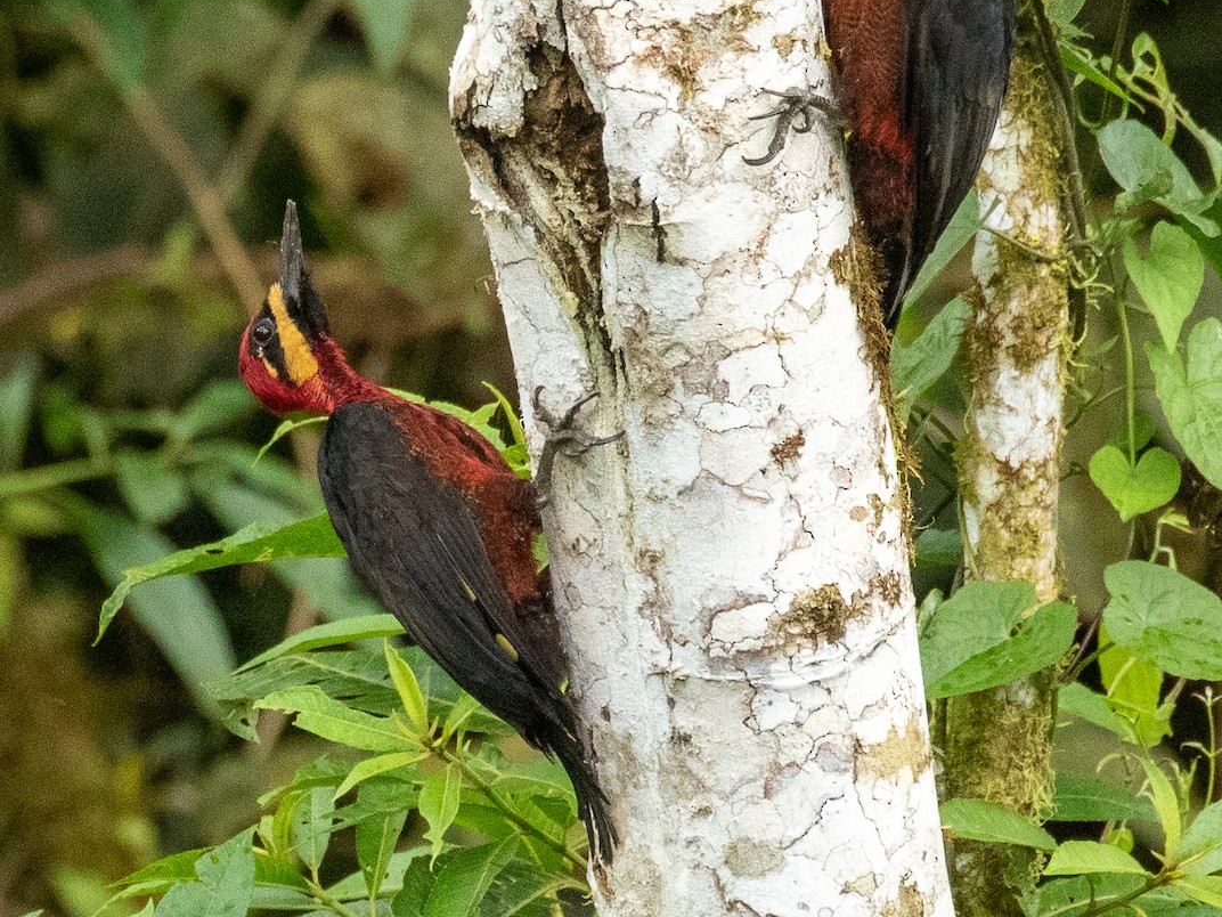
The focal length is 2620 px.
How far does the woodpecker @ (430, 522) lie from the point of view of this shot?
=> 116.1 cm from the camera.
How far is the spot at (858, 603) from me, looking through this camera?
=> I'd estimate 101.5 cm.
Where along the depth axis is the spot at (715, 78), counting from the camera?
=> Around 98.1 cm.
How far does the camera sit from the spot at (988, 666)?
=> It's about 108.5 cm away.
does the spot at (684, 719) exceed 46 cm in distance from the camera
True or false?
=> true
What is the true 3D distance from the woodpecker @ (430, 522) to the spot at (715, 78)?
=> About 28.7 cm apart.
